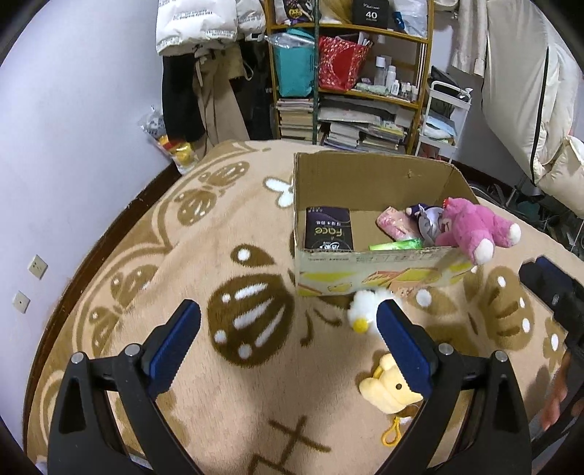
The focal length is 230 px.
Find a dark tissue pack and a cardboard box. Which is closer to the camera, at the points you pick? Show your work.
Dark tissue pack: at (327, 223), depth: about 22.3 cm
Cardboard box: at (365, 183), depth: about 30.1 cm
Compare the depths: 22.3 < 30.1
Closer to the camera: dark tissue pack
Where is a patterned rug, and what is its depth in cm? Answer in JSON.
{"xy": [266, 396], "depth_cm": 20.3}
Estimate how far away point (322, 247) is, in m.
0.206
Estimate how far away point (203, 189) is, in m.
0.432
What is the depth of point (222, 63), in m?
0.756
